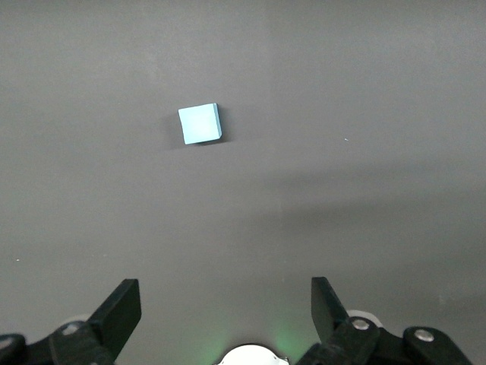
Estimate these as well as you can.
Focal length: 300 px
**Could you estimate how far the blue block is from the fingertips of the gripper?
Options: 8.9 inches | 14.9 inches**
14.9 inches

